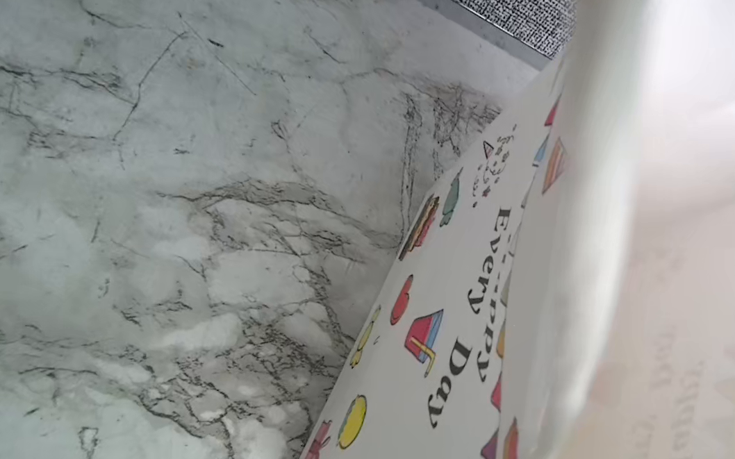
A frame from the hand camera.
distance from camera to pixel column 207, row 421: 305 mm
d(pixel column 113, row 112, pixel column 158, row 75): 33 mm
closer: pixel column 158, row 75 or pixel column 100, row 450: pixel column 100, row 450
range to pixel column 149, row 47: 343 mm
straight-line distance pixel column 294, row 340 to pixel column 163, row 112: 153 mm
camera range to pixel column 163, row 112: 337 mm
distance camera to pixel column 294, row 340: 325 mm
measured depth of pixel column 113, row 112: 330 mm
